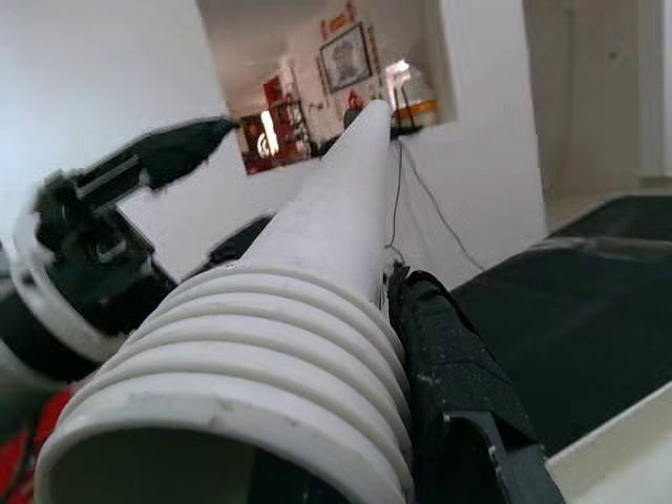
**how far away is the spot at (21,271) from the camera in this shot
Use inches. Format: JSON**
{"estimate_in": 6}

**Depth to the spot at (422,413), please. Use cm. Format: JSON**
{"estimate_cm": 6}

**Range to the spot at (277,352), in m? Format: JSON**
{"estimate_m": 0.06}

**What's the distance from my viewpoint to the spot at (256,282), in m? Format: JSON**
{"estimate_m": 0.07}

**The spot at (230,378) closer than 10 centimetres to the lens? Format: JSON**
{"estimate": true}

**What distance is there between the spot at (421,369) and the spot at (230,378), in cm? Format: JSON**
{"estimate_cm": 3}

